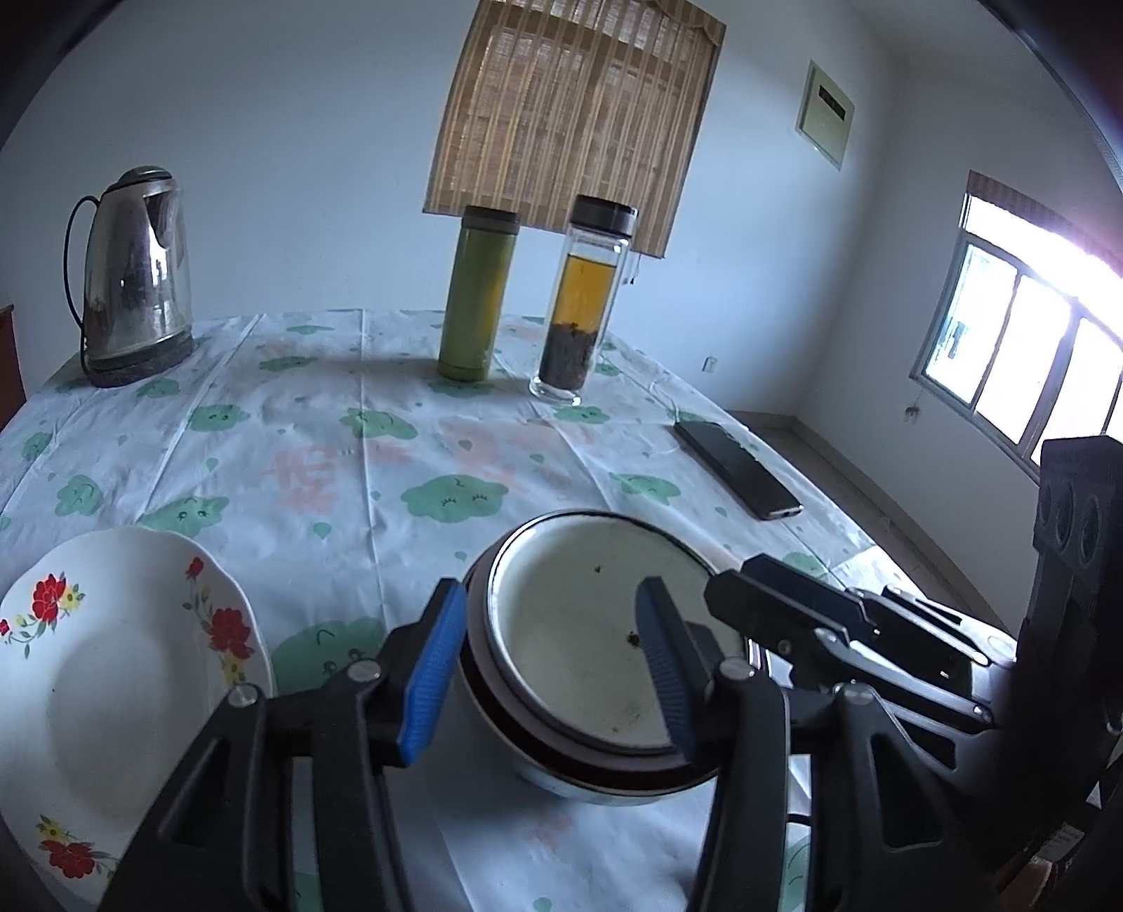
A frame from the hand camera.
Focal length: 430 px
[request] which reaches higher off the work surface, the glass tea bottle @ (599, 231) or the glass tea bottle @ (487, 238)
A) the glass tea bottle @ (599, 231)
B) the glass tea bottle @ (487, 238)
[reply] A
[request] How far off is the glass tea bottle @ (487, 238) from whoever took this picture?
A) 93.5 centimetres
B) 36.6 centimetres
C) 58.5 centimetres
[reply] B
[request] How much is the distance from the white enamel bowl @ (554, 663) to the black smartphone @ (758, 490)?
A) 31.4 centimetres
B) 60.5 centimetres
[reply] A
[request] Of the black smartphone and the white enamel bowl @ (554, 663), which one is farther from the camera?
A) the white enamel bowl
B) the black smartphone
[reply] B
